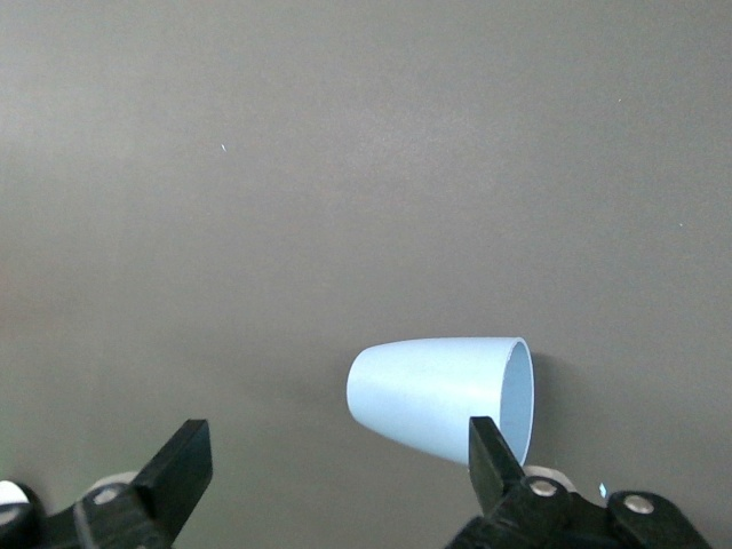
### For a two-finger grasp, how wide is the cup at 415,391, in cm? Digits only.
7.0

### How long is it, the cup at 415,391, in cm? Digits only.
11.6

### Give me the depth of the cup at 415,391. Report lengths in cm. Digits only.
25.9

